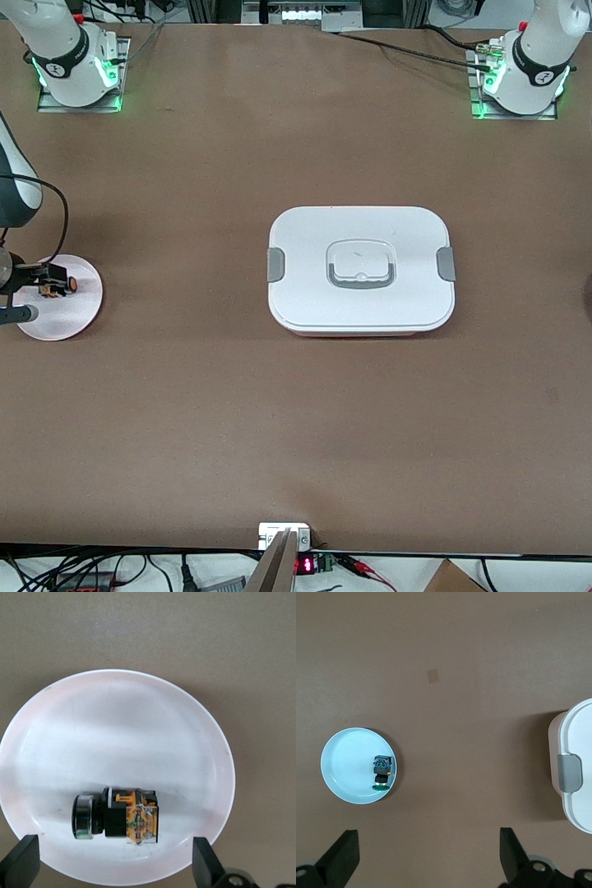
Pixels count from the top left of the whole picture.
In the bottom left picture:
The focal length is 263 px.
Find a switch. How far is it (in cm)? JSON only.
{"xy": [117, 817], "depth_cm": 19.8}
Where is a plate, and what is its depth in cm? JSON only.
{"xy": [119, 733], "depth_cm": 20.6}
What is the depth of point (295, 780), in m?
0.220
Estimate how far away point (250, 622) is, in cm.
18.4
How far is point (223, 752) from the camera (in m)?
0.196
